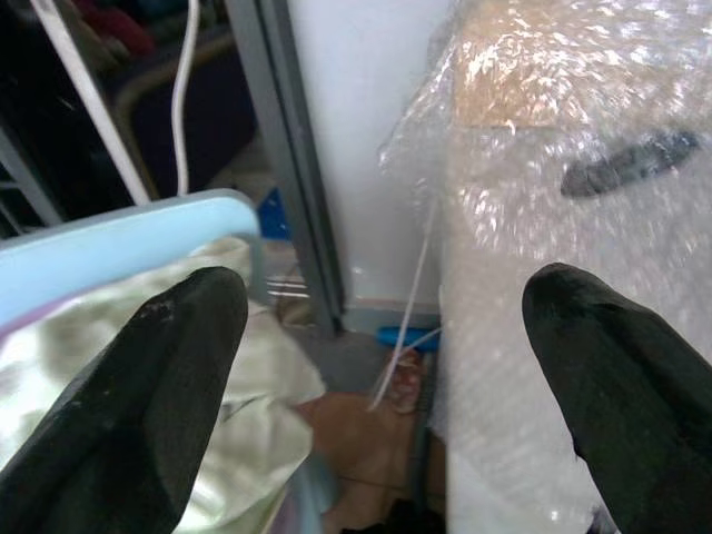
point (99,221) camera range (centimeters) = 47.8
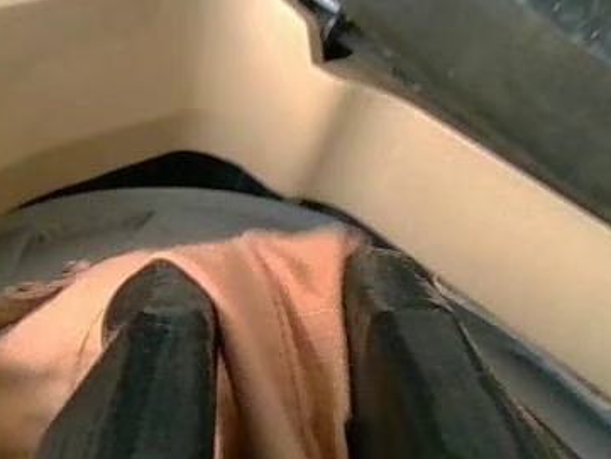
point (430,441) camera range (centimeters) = 6.2
